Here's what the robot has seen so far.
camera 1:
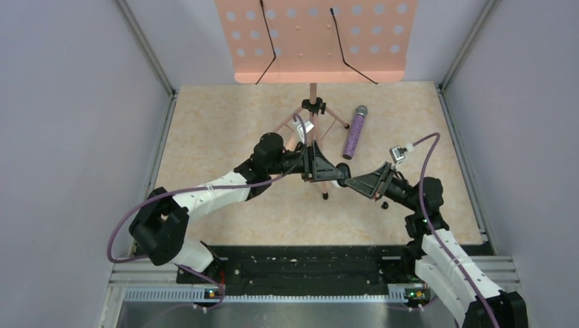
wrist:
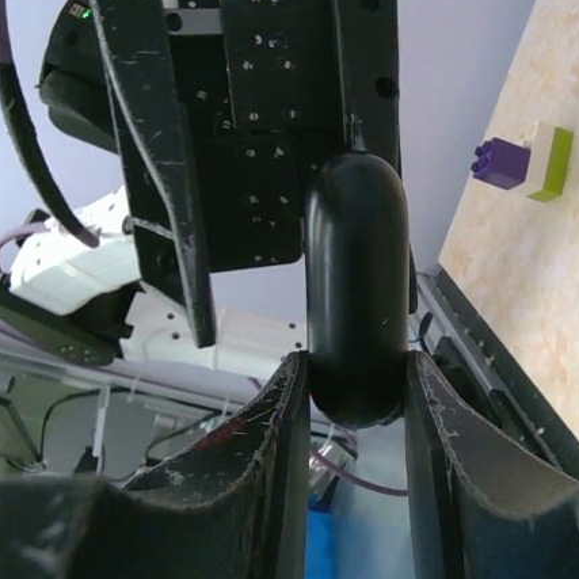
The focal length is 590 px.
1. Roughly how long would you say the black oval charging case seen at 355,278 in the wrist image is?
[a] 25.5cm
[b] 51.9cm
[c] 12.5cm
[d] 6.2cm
[d] 6.2cm
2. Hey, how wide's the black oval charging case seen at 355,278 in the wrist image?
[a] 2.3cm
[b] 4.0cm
[a] 2.3cm
